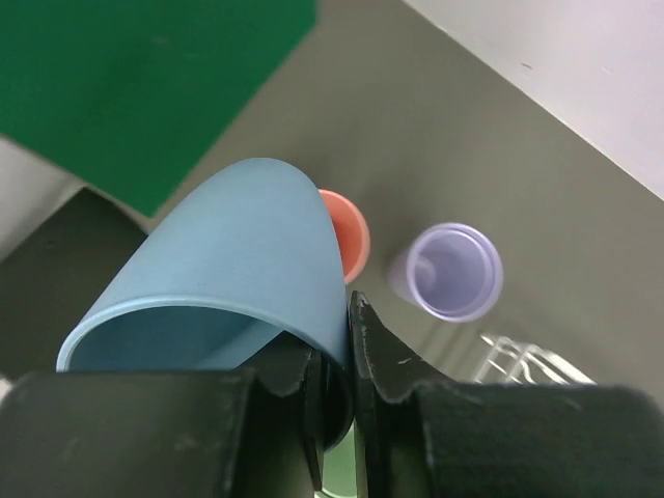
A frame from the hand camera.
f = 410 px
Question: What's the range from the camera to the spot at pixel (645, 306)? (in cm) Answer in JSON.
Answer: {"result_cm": 52.4}

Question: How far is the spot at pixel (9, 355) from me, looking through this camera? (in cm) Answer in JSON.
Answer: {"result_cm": 40.9}

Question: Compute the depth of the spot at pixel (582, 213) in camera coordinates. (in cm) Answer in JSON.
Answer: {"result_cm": 52.4}

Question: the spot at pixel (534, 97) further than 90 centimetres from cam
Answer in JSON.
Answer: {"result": false}

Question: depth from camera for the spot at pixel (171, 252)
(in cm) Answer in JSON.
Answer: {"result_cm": 10.4}

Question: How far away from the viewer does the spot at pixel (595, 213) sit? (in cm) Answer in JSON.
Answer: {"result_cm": 52.6}

